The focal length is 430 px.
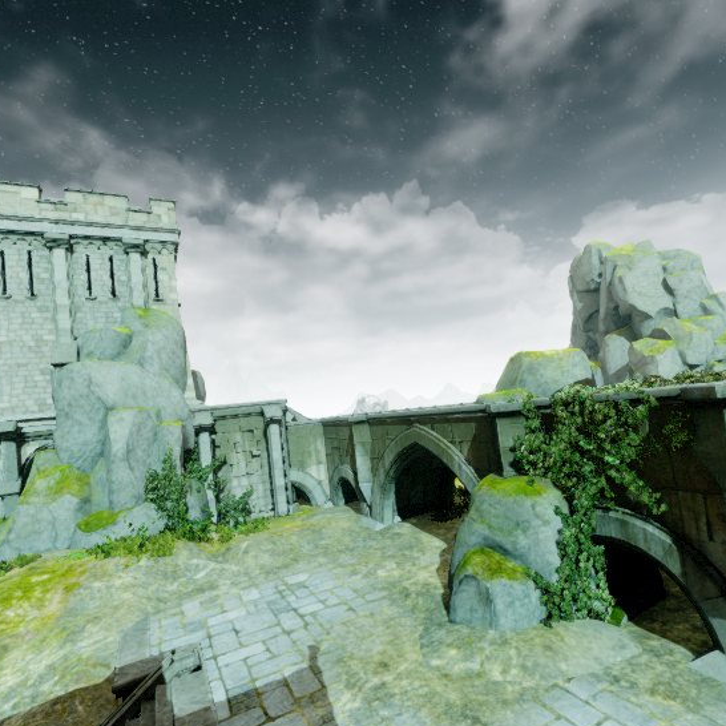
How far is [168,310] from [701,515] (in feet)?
73.1

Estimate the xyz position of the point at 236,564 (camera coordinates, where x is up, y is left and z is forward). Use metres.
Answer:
(-7.35, 4.60, 15.13)

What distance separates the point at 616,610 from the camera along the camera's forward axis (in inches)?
360

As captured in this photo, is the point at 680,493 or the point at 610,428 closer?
the point at 680,493

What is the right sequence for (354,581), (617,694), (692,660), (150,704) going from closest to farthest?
1. (617,694)
2. (692,660)
3. (150,704)
4. (354,581)

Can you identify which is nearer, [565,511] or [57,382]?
[565,511]

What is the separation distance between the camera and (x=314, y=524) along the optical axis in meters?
19.8

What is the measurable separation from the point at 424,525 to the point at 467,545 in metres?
7.41

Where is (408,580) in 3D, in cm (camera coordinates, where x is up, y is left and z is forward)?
(-653, -137, 1238)

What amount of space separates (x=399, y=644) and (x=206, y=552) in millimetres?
9997

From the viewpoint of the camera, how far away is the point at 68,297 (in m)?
20.0

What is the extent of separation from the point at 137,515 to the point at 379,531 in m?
10.0

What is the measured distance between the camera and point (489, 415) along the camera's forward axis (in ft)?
39.7

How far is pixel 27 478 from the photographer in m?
18.2

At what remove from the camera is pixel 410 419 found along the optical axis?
15909mm

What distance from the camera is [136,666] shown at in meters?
9.41

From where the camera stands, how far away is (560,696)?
275 inches

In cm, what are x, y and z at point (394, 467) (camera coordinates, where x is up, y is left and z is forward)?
(-436, -130, 1734)

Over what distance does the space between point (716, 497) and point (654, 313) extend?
125 feet

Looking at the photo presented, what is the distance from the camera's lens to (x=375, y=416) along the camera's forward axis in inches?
718

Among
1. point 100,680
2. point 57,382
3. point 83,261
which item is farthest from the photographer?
point 83,261

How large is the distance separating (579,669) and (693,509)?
3.63 metres

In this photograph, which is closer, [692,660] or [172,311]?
[692,660]
